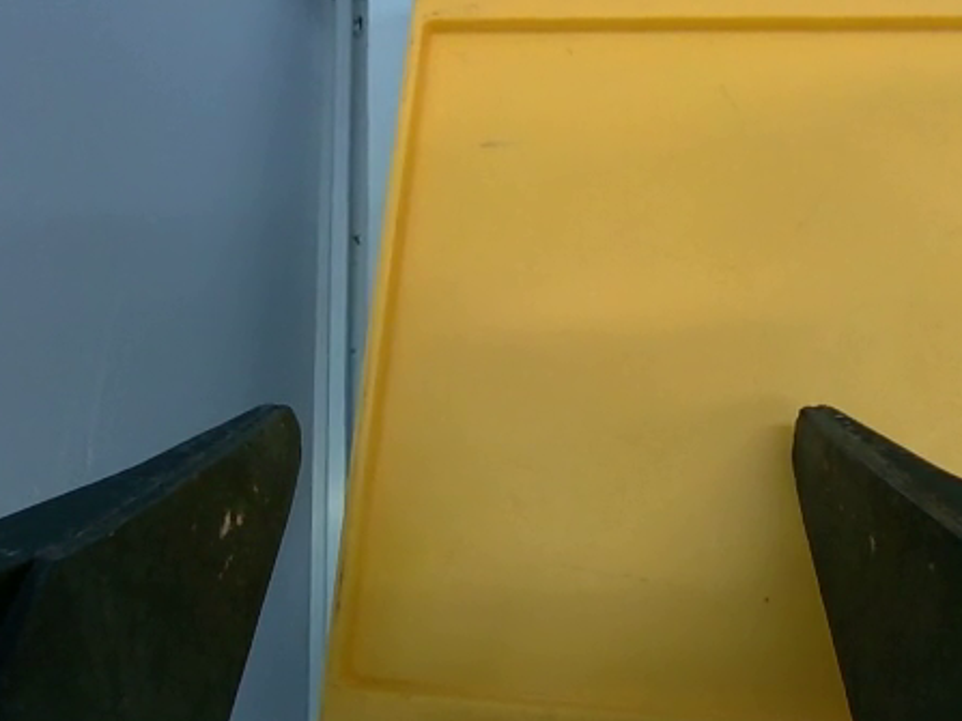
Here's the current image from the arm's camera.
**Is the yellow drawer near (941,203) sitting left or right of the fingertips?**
From what I can see, right.

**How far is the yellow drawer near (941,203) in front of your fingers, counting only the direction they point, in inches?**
Around 1.6 in forward.

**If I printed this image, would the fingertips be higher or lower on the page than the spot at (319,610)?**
The fingertips are higher in the image.

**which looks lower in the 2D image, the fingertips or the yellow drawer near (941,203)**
In the 2D image, the fingertips appear lower than the yellow drawer near (941,203).

